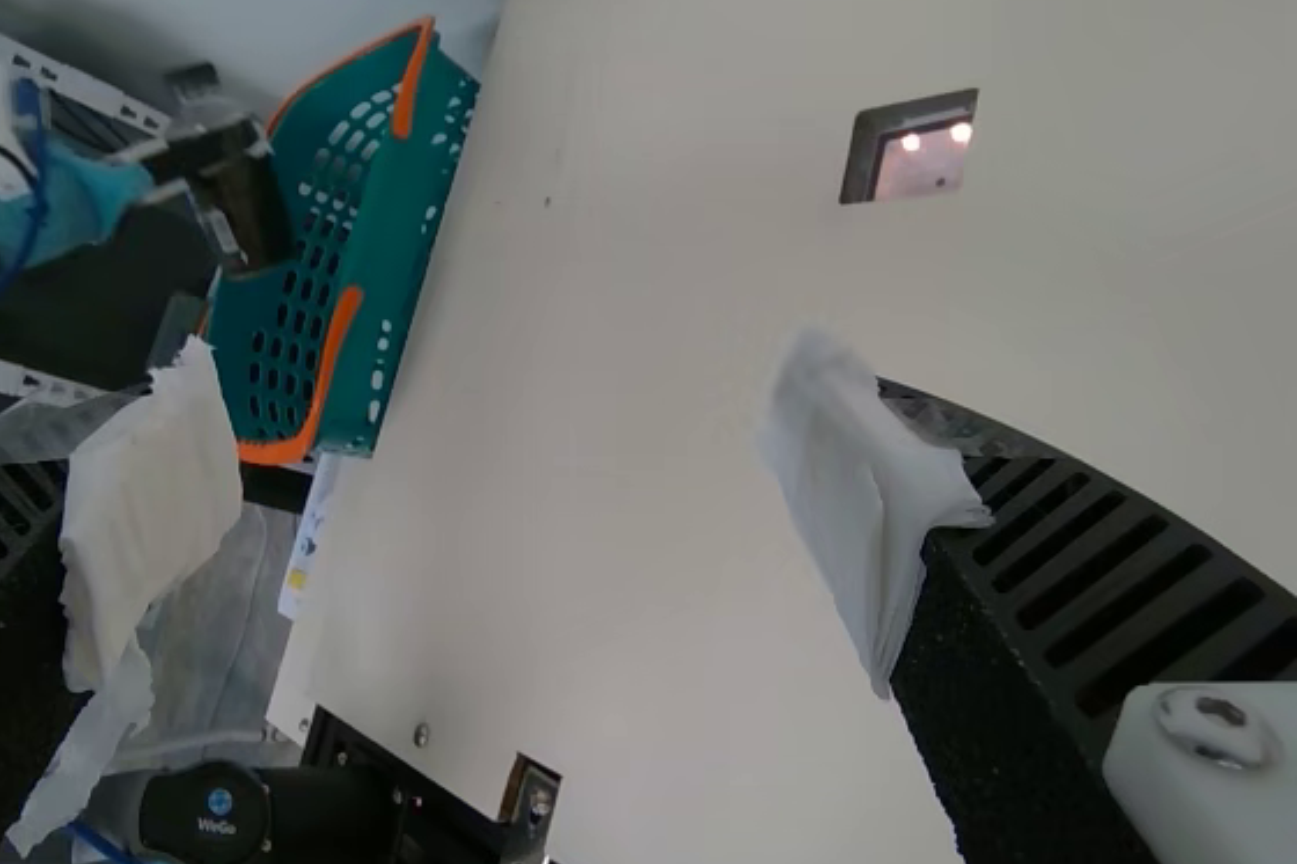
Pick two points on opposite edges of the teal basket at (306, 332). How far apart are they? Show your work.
Actual size ≈ 38.7 cm
Opposite edges: (268, 464), (392, 35)
Size in pixels = √((392 - 268)² + (464 - 35)²) = 447 px
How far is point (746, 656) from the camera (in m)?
0.417
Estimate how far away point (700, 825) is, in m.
0.410
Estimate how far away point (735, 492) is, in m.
0.446
